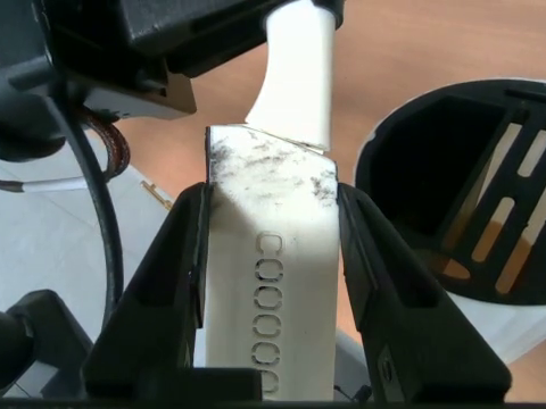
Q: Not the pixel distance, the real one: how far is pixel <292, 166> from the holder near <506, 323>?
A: approx. 138 millimeters
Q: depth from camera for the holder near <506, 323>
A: approx. 187 millimeters
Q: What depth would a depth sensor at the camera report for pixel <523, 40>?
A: approx. 523 millimeters
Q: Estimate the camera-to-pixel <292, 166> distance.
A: approx. 134 millimeters
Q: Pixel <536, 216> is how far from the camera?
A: approx. 204 millimeters
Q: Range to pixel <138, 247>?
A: approx. 1300 millimeters
